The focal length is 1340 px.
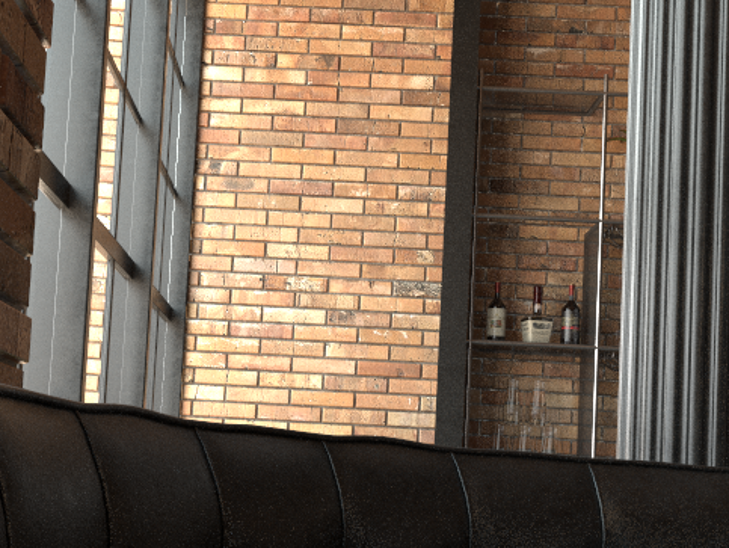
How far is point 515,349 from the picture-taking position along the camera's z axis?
6342mm

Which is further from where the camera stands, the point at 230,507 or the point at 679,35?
the point at 679,35

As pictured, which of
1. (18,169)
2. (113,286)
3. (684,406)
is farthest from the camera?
(113,286)

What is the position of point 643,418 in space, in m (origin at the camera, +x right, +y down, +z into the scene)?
(0.40, 0.21, 1.92)

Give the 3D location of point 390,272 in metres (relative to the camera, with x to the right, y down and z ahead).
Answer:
(0.11, 0.00, 5.98)

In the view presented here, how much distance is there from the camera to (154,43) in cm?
480

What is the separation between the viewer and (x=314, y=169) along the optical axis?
6033mm

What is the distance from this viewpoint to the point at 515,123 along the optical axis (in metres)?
6.52

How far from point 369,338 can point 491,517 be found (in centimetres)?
469

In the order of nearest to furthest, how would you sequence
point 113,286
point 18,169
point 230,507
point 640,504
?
1. point 230,507
2. point 640,504
3. point 18,169
4. point 113,286

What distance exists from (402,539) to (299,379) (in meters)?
4.78

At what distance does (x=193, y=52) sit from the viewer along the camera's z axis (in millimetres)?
6066

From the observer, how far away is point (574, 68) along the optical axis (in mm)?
6560

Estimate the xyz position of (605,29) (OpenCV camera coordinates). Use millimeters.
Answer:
(1153, -1167, 6596)

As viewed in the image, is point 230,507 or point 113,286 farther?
point 113,286

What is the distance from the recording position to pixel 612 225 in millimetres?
6215

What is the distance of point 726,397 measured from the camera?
1889mm

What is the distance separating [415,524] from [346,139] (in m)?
4.98

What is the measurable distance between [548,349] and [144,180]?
231 centimetres

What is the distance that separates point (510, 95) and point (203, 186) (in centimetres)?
158

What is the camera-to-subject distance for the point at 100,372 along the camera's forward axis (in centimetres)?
416

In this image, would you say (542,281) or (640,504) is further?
(542,281)

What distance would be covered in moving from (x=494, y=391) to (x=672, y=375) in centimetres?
444
